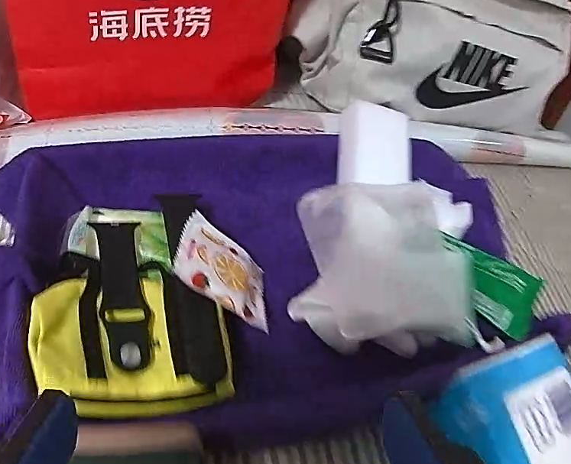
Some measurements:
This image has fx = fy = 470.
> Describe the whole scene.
A purple cloth holds a yellow and black pouch with packets and a black watch-like strap on it, along with a bundle of white items and a green packet. Behind the cloth are a red bag with white Chinese characters and a pale Nike bag. A blue and white item is partly visible at the lower right.
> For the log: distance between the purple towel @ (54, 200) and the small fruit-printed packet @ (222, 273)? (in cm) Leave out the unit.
12.8
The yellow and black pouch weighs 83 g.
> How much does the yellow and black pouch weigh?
83 g
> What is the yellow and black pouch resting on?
The yellow and black pouch is resting on the purple cloth.
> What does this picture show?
It shows an assortment of small items and packets on a purple cloth, with a red bag and a pale Nike bag behind them.
